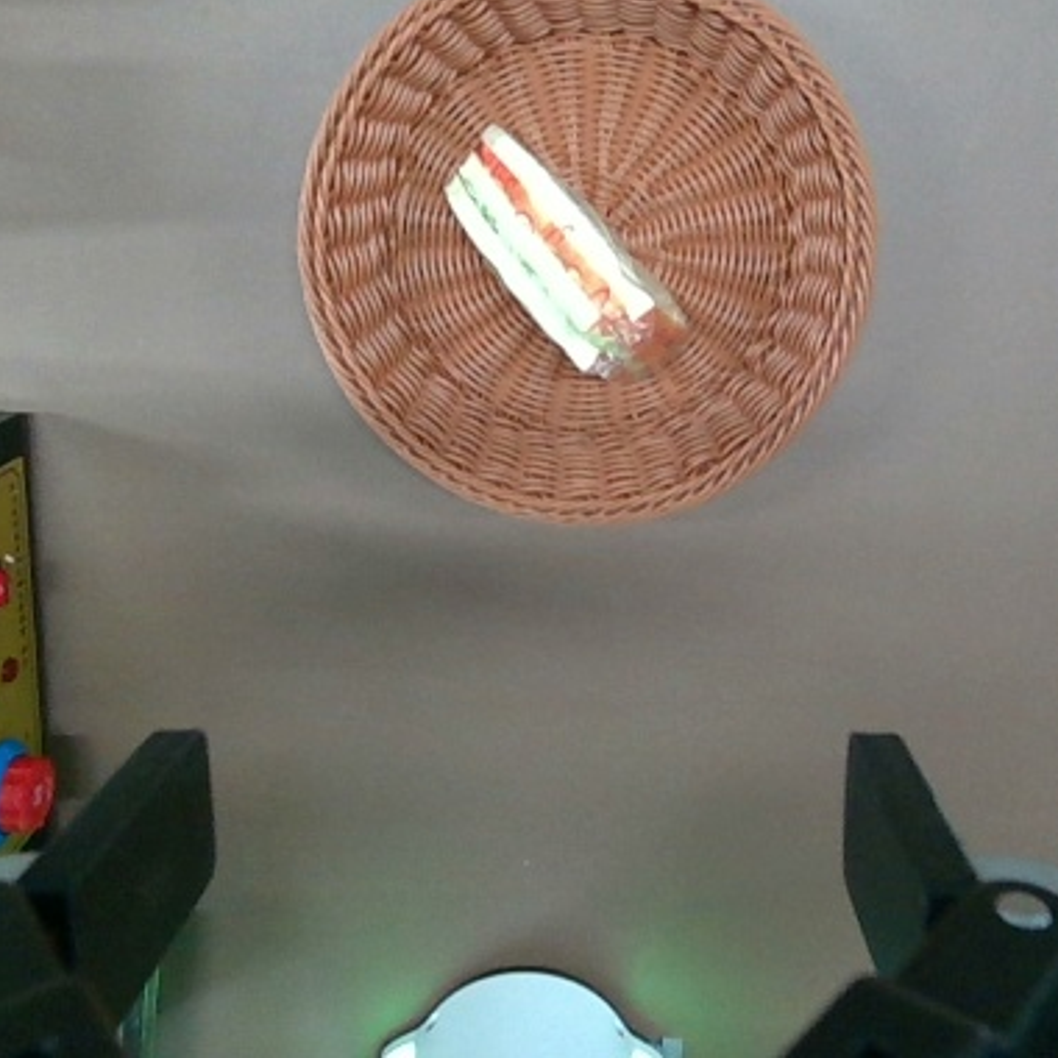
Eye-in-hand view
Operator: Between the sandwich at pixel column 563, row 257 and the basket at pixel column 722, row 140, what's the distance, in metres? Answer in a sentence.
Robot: The real-world distance between the sandwich at pixel column 563, row 257 and the basket at pixel column 722, row 140 is approximately 0.130 metres.
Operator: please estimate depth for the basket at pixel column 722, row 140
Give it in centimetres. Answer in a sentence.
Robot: Relative to the camera, the basket at pixel column 722, row 140 sits at a depth of 57.8 centimetres.
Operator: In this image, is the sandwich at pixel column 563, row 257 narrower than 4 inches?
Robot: Yes.
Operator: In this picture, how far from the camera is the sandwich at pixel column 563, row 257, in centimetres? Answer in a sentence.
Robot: From where the picture was taken, the sandwich at pixel column 563, row 257 is about 50.6 centimetres away.
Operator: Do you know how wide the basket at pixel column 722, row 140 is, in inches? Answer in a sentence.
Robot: The physical width of the basket at pixel column 722, row 140 comes out to 11.5 inches.
